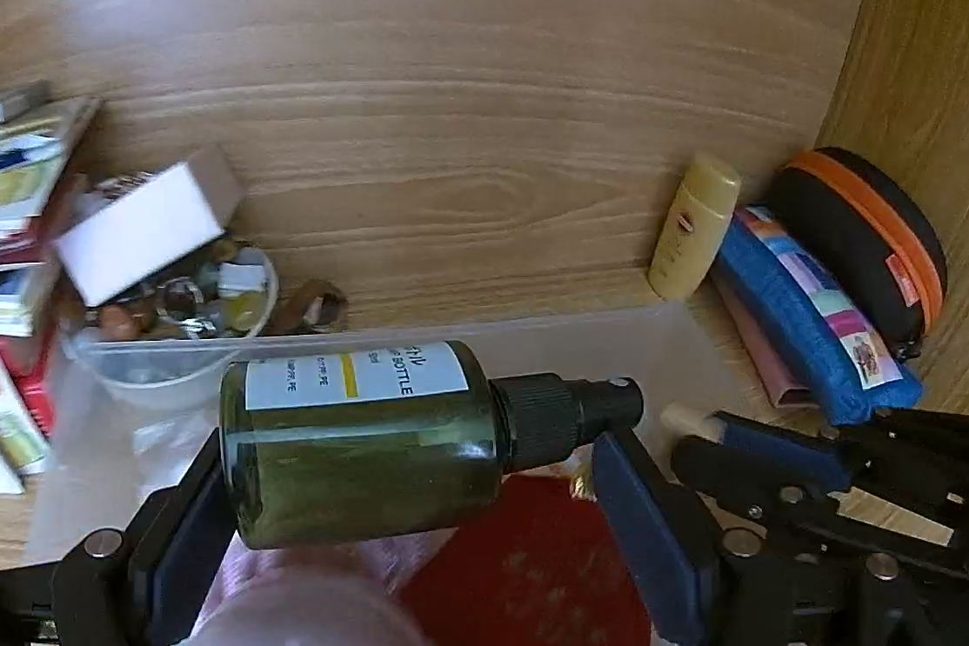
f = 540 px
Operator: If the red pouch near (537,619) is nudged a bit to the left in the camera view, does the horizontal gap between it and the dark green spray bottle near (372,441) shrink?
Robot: yes
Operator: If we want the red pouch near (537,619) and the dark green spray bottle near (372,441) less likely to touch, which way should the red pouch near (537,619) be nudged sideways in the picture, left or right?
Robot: right
